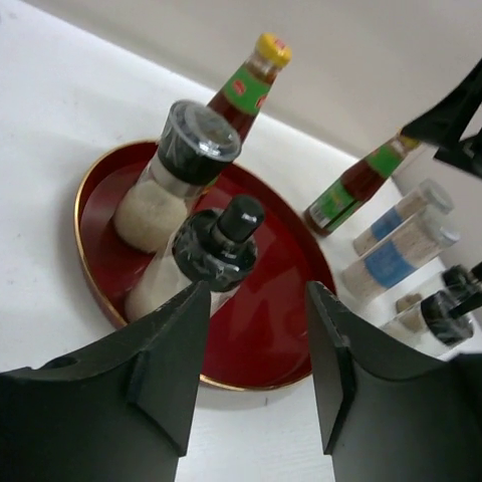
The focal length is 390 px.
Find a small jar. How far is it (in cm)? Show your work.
Pixel: (429, 193)
Opposite edges: (363, 232), (446, 191)
Size in the image = sqrt((446 - 363)^2 + (232 - 191)^2) = 93 px
Real size ≈ 13.7 cm
Distance = focal length * real size / size in the image = 390 * 13.7 / 93 = 57.5 cm
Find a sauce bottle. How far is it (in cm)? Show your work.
Pixel: (359, 183)
Opposite edges: (348, 168), (373, 194)
Size in the image = sqrt((373 - 348)^2 + (194 - 168)^2) = 36 px
Real size ≈ 4.7 cm
Distance = focal length * real size / size in the image = 390 * 4.7 / 36 = 50.9 cm
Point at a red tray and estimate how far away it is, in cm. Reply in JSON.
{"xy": [257, 341], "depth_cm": 38.0}
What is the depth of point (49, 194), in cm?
34.2
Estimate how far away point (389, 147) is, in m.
0.496
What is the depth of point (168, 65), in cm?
63.6
